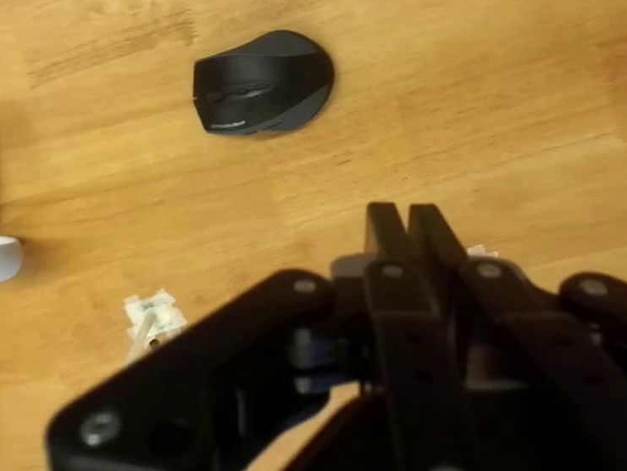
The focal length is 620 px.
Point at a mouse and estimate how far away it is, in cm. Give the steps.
Location: (266, 82)
Edges: (192, 88), (336, 76)
Size in the image = √((336 − 192)² + (88 − 76)²) = 144 px
True size ≈ 10.4 cm
Distance from the camera = focal length × true size ÷ size in the image = 620 × 10.4 ÷ 144 = 44.8 cm
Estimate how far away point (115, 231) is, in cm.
49.6
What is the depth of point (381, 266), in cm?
12.9
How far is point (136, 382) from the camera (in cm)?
9.4
